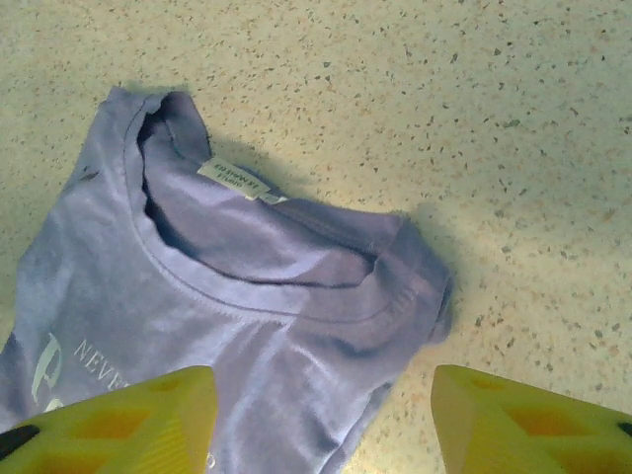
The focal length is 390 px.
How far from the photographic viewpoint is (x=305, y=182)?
8.80 inches

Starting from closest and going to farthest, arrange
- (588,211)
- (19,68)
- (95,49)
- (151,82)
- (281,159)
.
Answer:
(588,211) → (281,159) → (151,82) → (95,49) → (19,68)

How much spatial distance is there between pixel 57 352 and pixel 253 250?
0.156 metres

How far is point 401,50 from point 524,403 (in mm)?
193

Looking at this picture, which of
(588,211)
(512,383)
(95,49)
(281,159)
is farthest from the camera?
(95,49)

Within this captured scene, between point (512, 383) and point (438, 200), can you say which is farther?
point (438, 200)

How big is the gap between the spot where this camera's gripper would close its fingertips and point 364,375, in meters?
0.097

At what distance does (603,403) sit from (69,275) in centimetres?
30.0

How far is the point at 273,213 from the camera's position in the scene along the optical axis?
20.2 centimetres

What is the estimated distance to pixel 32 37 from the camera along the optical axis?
340 millimetres

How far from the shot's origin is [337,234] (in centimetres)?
20.4

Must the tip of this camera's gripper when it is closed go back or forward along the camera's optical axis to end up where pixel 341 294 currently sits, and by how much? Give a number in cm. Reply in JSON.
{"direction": "forward", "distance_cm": 10.0}

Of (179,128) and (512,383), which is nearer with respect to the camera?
(512,383)

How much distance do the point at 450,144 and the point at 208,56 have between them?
174 mm

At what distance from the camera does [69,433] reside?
0.064m

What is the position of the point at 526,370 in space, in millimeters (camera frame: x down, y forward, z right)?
(58, 172, 94)

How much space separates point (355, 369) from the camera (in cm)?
18.7

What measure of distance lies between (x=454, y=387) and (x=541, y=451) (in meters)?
0.023

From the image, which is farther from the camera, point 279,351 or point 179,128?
point 179,128

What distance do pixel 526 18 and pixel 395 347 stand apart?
0.172 meters

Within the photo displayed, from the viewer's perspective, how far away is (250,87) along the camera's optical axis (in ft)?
0.804

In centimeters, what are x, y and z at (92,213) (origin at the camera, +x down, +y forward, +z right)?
(-1.8, 24.8, -14.5)

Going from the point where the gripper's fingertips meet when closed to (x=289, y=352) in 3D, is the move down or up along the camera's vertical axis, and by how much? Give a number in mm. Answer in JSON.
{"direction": "down", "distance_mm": 25}

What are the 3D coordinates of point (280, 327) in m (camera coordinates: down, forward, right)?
(0.047, 0.209, -0.020)

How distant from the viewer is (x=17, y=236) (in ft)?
1.045

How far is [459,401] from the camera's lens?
0.251ft

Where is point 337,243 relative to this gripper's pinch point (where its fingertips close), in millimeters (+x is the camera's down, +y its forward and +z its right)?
(-33, 104, 9)
